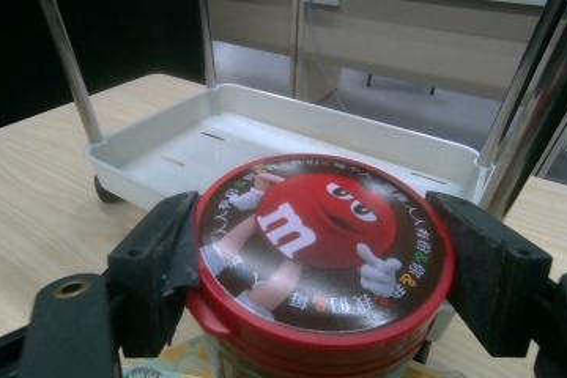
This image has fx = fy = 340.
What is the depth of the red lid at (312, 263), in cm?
7.6
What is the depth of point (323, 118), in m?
0.387
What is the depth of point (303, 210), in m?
0.087
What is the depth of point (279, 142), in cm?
39.2
